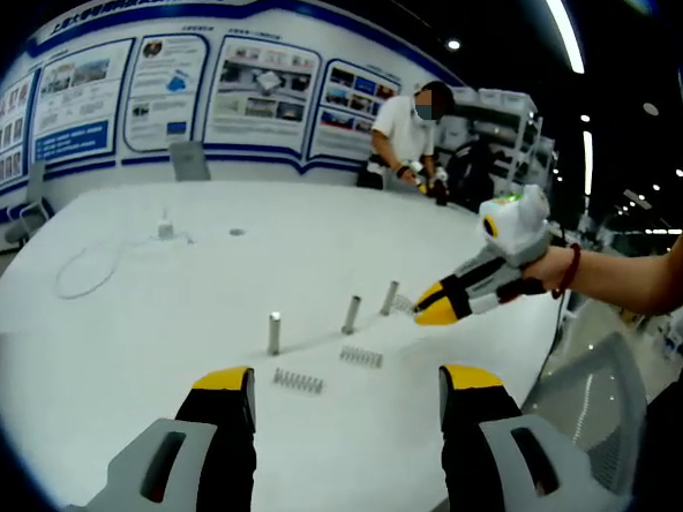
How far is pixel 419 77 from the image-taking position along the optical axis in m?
2.346

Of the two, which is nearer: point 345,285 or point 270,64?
point 345,285

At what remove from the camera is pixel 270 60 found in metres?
1.563

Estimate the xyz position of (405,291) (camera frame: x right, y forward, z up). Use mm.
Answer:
(123, 456, -68)

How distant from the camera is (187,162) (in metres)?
1.197

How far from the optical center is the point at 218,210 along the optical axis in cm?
63.8

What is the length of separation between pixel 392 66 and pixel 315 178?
5.303ft

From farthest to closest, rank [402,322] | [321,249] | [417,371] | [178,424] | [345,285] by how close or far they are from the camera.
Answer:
[321,249], [345,285], [402,322], [417,371], [178,424]

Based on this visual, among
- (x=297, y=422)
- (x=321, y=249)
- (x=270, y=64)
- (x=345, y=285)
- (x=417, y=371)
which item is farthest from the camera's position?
(x=270, y=64)

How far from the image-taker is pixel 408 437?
0.193 meters

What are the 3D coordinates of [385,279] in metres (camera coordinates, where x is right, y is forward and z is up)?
(0.088, 0.482, -0.047)

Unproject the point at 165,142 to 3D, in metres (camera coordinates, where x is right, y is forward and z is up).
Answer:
(-1.460, 1.479, 0.935)

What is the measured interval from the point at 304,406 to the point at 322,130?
7.916 feet

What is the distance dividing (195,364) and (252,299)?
14.2cm

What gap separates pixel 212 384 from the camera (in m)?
0.081

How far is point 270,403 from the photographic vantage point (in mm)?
207

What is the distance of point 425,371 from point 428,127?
5.340ft

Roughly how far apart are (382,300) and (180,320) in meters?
0.320

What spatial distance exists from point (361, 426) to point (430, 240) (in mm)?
669

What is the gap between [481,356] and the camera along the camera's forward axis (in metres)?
0.316

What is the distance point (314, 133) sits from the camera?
2.158 metres

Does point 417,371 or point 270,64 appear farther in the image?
point 270,64

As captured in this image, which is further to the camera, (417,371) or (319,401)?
(417,371)
